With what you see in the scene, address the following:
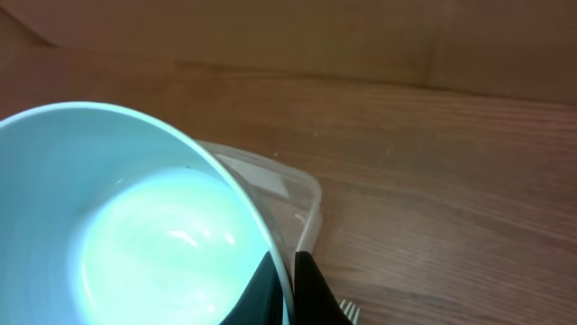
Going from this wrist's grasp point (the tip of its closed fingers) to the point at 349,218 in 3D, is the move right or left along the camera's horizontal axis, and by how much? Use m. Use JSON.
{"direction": "right", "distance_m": 0.075}

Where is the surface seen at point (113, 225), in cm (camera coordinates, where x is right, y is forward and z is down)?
(-7.2, 12.2, 2.7)

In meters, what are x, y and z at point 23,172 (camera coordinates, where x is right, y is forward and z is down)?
(-0.101, 0.111, 0.004)

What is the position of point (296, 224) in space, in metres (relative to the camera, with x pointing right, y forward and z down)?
(0.013, 0.358, 0.077)

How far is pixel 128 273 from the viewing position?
4.65 inches

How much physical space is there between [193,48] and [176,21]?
5.5cm

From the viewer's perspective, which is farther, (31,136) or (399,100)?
(399,100)

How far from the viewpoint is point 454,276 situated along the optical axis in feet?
0.963

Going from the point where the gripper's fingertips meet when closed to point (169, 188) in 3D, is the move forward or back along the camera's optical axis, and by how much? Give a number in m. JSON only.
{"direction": "forward", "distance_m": 0.025}

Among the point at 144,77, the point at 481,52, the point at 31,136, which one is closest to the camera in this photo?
the point at 31,136

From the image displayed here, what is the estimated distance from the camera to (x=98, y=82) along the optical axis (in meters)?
0.607

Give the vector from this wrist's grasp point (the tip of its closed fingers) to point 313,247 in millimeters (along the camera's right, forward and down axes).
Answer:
(32, 247, 66)

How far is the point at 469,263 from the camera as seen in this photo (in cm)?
29.5

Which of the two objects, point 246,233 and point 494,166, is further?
point 494,166

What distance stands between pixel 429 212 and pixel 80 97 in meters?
0.673

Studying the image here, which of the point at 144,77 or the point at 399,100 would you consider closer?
the point at 399,100

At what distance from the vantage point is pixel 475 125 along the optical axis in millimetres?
357

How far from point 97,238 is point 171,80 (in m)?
0.483

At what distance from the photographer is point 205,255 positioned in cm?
11.5

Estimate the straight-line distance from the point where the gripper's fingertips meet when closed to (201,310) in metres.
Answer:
0.045

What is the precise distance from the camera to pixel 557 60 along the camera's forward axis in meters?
0.295

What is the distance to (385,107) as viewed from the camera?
40.0cm

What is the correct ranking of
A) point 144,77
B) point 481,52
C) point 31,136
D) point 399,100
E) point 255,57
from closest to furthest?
point 31,136 → point 481,52 → point 399,100 → point 255,57 → point 144,77

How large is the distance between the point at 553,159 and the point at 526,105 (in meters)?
0.073

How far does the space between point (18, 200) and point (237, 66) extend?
429mm

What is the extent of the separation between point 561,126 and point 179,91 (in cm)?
54.8

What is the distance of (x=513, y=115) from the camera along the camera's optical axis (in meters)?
0.350
